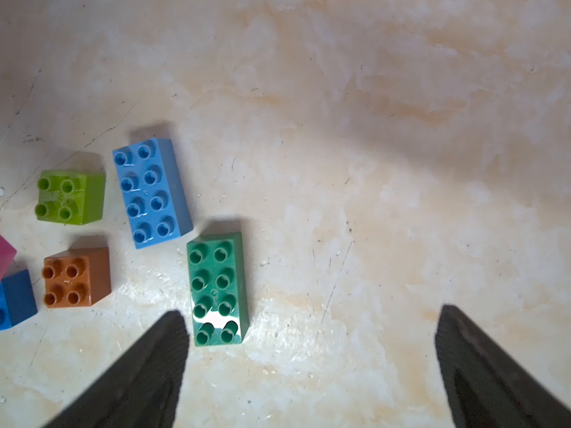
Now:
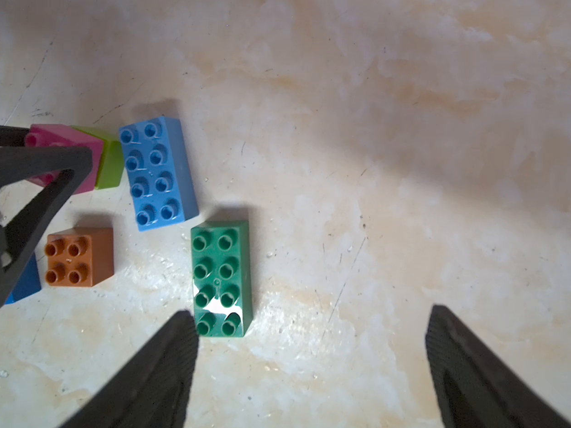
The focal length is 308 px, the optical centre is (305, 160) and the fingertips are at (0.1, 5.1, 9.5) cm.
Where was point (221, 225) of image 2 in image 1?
[216, 238]
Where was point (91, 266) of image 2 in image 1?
[89, 286]
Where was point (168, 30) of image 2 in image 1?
[157, 54]
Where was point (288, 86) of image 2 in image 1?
[273, 103]
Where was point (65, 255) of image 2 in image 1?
[63, 277]
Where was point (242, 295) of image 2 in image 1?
[238, 303]
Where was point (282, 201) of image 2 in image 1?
[273, 212]
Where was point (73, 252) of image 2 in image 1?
[71, 273]
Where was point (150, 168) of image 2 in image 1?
[145, 188]
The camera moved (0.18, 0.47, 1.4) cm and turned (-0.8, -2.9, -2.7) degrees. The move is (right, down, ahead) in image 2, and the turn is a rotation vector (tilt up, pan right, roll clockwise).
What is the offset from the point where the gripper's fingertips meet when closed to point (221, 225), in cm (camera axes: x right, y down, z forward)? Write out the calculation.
In image 1: (216, 238)
Lens distortion: small
With the camera's turn undone = (216, 238) rotated by (0.8, 2.9, 2.7) degrees = (230, 229)
Disparity in x = 230 - 221 = 9 px, too small to triangulate
Depth ~ 19.7 cm
Right of the camera ~ -5.4 cm
Down from the camera ~ 3.9 cm
From the fingertips = (right, down, depth) - fingertips = (-5.4, 3.9, 19.7) - (0.1, 5.1, 9.5) = (-5.5, -1.2, 10.2) cm
Between the fingers? no
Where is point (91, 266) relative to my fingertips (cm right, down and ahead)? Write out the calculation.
In image 1: (89, 286)
Lens distortion: small
With the camera's turn undone = (89, 286) rotated by (0.8, 2.9, 2.7) degrees = (107, 267)
Disparity in x = 107 - 91 = 16 px
Pixels from centre = 107 - 305 = -198 px
Depth = (focal length * move right - pixels from centre * move ahead) / disparity = (308 * 0.18 - (-198) * 1.4) / 16 = (55.44 - (-277.2)) / 16 = 332.64 / 16 = 20.8 cm
Right of the camera ~ -14.6 cm
Down from the camera ~ 6.8 cm
From the fingertips = (right, down, depth) - fingertips = (-14.6, 6.8, 20.8) - (0.1, 5.1, 9.5) = (-14.7, 1.7, 11.3) cm
Between the fingers? no
